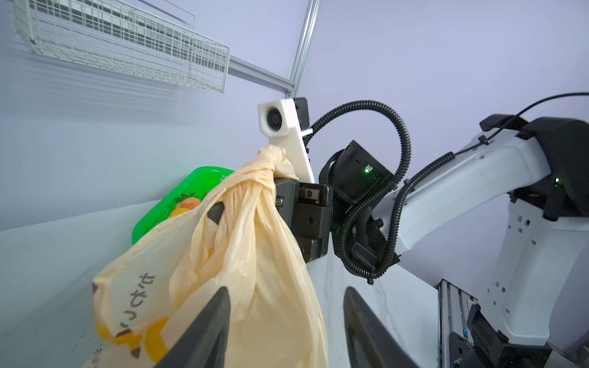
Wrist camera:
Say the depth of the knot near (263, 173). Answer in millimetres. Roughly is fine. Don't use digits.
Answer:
one hundred thirty-six millimetres
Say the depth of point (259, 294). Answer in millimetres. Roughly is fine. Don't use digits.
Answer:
one hundred nineteen millimetres
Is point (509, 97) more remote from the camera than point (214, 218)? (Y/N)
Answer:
Y
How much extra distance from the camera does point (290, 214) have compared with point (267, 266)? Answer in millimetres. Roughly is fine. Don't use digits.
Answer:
seventy-one millimetres
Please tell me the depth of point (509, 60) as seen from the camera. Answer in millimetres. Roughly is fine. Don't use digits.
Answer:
five hundred seven millimetres
